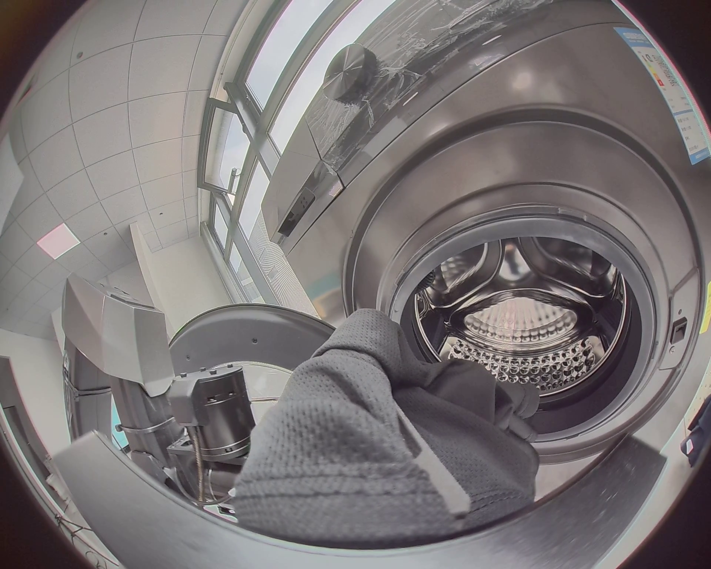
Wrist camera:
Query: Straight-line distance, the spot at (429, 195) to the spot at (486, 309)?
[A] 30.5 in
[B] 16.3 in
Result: B
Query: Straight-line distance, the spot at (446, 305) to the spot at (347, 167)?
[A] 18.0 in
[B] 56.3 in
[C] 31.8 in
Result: A
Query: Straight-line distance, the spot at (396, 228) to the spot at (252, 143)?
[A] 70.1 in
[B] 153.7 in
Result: A
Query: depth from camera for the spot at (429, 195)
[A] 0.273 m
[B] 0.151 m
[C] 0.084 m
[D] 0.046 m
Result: B
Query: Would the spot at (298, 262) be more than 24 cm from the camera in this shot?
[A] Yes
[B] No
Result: A
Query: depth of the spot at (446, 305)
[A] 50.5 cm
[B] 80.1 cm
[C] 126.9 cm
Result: A
